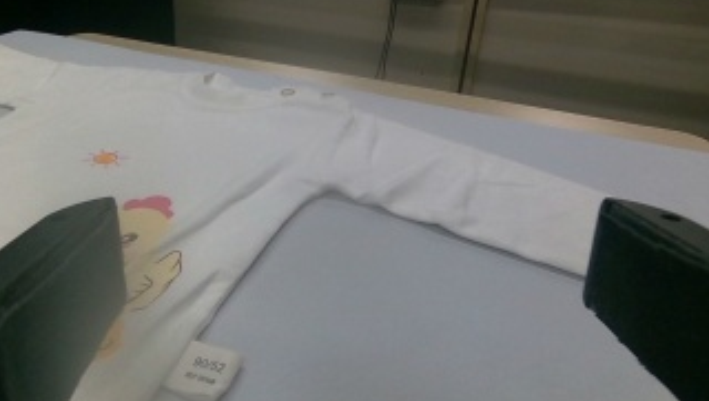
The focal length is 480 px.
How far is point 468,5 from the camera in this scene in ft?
4.63

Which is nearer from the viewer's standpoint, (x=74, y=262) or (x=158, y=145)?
(x=74, y=262)

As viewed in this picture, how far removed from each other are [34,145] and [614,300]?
0.36 m

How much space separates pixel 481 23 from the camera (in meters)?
1.43

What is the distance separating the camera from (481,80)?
1.52 meters

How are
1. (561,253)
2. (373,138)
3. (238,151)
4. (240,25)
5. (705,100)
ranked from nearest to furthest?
(561,253) → (238,151) → (373,138) → (705,100) → (240,25)

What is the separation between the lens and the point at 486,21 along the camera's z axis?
1.43 metres

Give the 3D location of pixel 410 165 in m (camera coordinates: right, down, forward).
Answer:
(0.038, -0.025, 0.334)

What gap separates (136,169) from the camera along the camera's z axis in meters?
0.30

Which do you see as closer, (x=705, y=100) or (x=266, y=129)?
(x=266, y=129)

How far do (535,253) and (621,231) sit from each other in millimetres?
184

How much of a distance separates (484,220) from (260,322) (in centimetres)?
14.3

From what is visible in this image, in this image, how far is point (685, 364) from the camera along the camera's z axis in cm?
7.5

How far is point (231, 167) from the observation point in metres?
0.31

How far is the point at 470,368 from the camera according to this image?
197 mm

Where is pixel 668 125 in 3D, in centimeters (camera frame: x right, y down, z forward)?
(86.9, -21.2, 141.4)

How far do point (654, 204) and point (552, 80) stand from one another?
49.31 inches

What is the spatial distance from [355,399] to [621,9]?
1452mm

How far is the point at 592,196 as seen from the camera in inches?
12.37

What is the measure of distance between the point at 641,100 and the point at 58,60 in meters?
1.45

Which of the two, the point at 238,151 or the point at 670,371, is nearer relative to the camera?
the point at 670,371

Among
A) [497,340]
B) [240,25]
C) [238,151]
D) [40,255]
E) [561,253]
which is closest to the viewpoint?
[40,255]

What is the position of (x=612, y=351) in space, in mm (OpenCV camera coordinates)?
(105, 62, 210)
